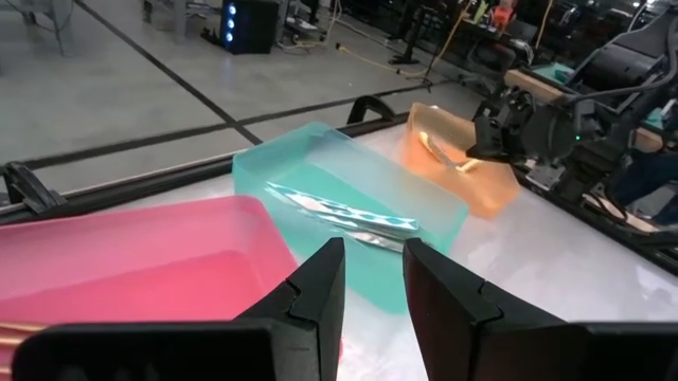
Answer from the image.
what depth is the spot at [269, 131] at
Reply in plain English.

The spot at [269, 131] lies at roughly 2.29 metres from the camera.

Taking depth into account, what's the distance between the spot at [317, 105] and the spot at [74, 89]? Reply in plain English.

Measured point to point, the spot at [317, 105] and the spot at [74, 89] are 1.61 metres apart.

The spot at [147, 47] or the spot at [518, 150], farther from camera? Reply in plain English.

Between the spot at [147, 47] and the spot at [518, 150], the one lying at greater depth is the spot at [147, 47].

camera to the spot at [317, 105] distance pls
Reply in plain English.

The spot at [317, 105] sits 2.81 metres from the camera.

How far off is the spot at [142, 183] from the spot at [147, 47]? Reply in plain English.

The distance from the spot at [147, 47] to the spot at [142, 183] is 3.06 metres.

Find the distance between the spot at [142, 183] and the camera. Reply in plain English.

The camera is separated from the spot at [142, 183] by 0.39 metres.

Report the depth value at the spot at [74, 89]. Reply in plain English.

From the lens, the spot at [74, 89] is about 2.06 metres away.

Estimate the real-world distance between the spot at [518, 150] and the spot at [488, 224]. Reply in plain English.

The segment joining the spot at [518, 150] and the spot at [488, 224] has a length of 0.13 metres.

